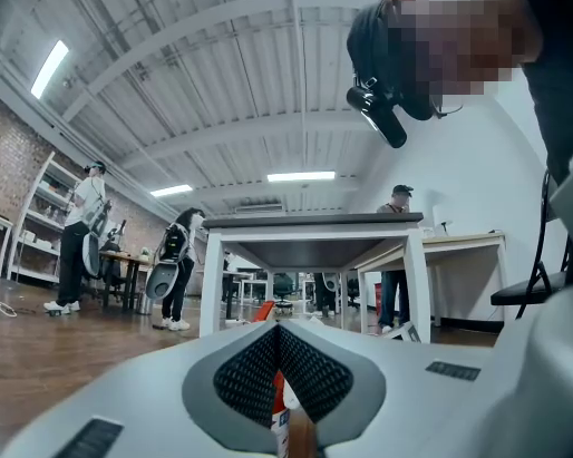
Of the point at (346,81) and the point at (125,218), is the latter farther from the camera? True or false?
true
How far is the point at (334,317) from where the picture was taken (meters)?
2.63
Say the depth of the point at (126,282). Report lengths in meters.
1.63
What depth does the camera see the point at (331,158) at (meters)?
3.17
At what distance from the camera does the point at (226,314) appear (meters)?
2.32
Estimate depth: the point at (323,279). Report lengths in meters.
3.10
I'm wondering how far the point at (125,218) is from the point at (331,158). Report lengths in meters.
4.73
